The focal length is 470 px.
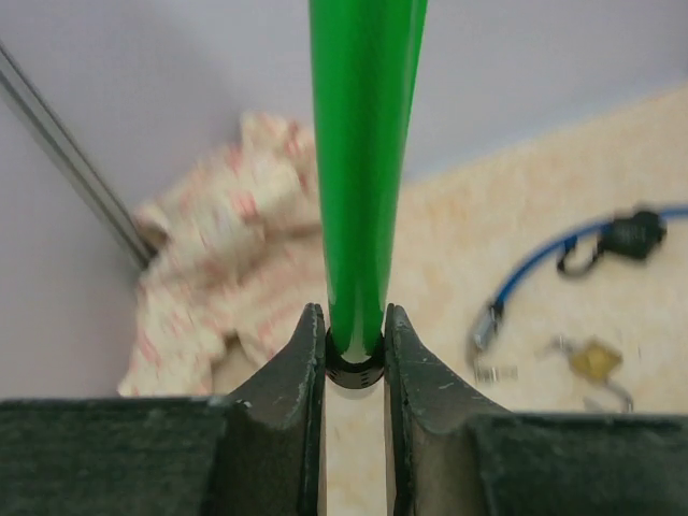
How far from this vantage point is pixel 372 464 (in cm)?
42.4

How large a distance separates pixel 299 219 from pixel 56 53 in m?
0.378

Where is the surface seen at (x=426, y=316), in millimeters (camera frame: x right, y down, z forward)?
(96, 68, 536)

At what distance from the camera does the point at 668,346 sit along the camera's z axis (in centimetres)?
41.4

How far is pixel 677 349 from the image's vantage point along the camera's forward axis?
0.409 m

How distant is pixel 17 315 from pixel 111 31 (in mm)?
364

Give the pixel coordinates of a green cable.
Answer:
(364,162)

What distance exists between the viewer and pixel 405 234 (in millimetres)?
659

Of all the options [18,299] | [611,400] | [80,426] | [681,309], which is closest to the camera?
[80,426]

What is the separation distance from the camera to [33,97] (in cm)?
60.7

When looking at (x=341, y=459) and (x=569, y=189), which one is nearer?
(x=341, y=459)

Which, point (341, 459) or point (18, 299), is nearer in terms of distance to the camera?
point (341, 459)

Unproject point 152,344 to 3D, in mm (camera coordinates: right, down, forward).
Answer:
(-225, 102, 551)

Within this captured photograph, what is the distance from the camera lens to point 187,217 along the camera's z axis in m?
0.564

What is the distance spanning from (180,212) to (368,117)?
1.814ft

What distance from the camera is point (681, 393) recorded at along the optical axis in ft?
1.247

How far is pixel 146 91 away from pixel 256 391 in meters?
0.660

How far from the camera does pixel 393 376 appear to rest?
0.320 ft
